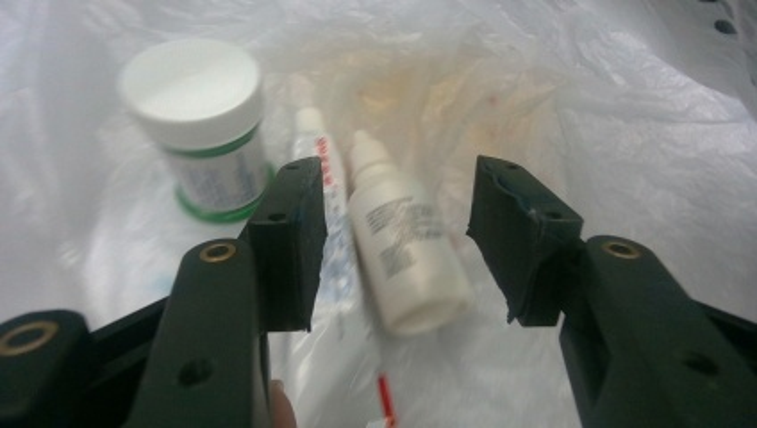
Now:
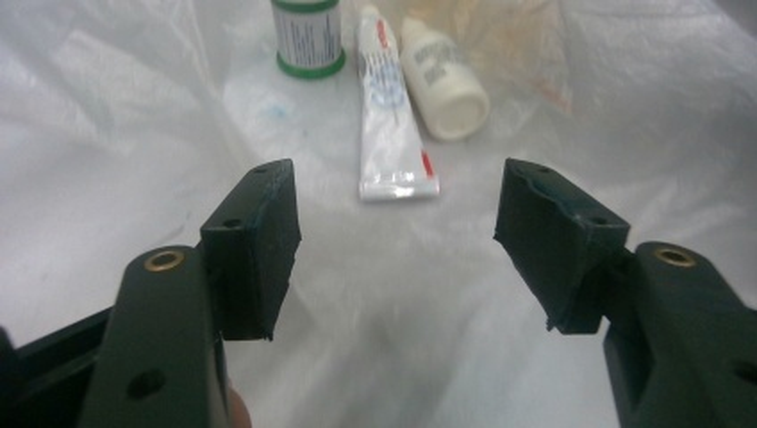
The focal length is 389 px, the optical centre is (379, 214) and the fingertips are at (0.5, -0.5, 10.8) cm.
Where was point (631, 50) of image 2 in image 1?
[641, 166]
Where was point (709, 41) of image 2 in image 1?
[735, 159]
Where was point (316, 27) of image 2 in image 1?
[224, 170]
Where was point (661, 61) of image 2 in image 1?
[678, 183]
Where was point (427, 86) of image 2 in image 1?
[384, 276]
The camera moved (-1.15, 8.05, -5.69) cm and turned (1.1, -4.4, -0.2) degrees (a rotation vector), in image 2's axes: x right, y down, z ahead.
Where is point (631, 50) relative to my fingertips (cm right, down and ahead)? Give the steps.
In image 1: (641, 166)
Lens distortion: small
Without the rotation = (641, 166) rotated by (-1.1, 4.4, 0.2) degrees = (686, 172)
Shift in y = 172 - 50 = 122 px
Pixels from centre = 172 - 214 = -42 px
Depth = (focal length · move down - pixels from centre · move ahead) / shift = (389 · 8.05 - (-42) · (-5.69)) / 122 = (3131.45 - 238.98) / 122 = 2892.47 / 122 = 23.7 cm
Right of the camera ≈ 15.5 cm
Down from the camera ≈ -10.1 cm
Offset = (right, down, depth) - fingertips = (15.5, -10.1, 23.7) - (0.5, -0.5, 10.8) = (15.0, -9.6, 12.9) cm
If I closed now, would that point be between the fingertips? no
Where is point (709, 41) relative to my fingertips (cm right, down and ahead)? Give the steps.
In image 1: (735, 159)
Lens distortion: small
Without the rotation = (735, 159) rotated by (-1.1, 4.4, 0.2) degrees = (793, 164)
Shift in y = 164 - 41 = 123 px
Pixels from centre = 164 - 214 = -50 px
Depth = (focal length · move down - pixels from centre · move ahead) / shift = (389 · 8.05 - (-50) · (-5.69)) / 123 = (3131.45 - 284.5) / 123 = 2846.95 / 123 = 23.1 cm
Right of the camera ≈ 19.8 cm
Down from the camera ≈ -10.4 cm
Offset = (right, down, depth) - fingertips = (19.8, -10.4, 23.1) - (0.5, -0.5, 10.8) = (19.3, -9.9, 12.3) cm
If I closed now, would that point be between the fingertips? no
